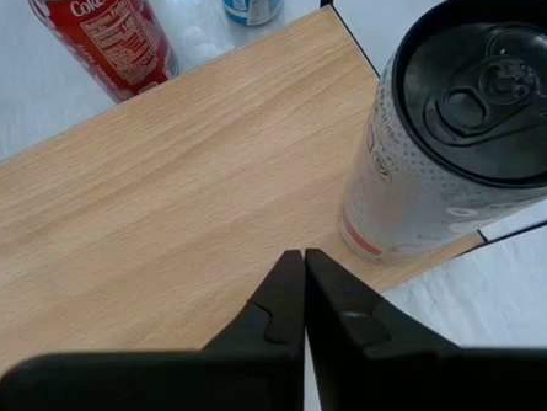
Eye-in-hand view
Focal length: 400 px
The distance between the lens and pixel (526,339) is 0.267 meters.
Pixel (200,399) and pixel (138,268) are 0.234 meters apart.
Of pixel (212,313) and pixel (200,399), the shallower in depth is pixel (200,399).
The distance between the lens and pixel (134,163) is 0.271 meters.
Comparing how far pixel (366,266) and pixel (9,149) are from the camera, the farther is pixel (9,149).
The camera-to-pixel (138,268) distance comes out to 0.254 meters.
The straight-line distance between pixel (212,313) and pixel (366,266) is 0.099 meters.
